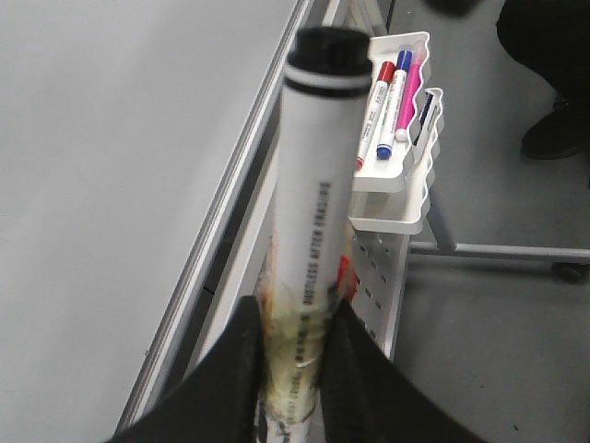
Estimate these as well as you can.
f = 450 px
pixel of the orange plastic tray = not in view
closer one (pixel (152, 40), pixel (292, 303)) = pixel (292, 303)
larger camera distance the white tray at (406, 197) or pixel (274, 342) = the white tray at (406, 197)
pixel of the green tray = not found
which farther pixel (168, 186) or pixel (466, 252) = pixel (466, 252)
